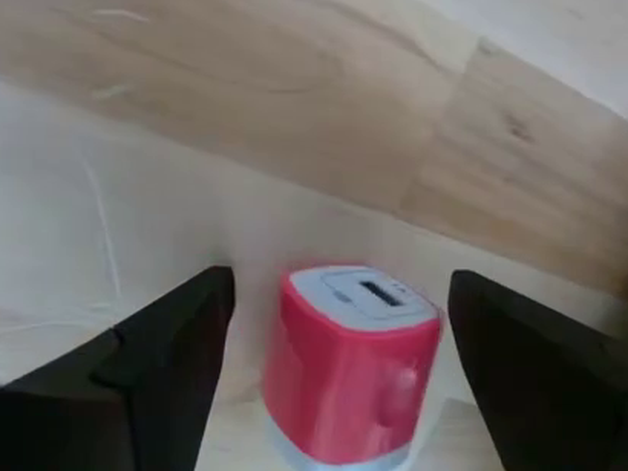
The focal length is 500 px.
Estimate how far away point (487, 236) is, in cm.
12.2
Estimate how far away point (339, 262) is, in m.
0.11
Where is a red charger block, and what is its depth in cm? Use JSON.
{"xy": [359, 326], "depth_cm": 8.6}
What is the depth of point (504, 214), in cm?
12.1
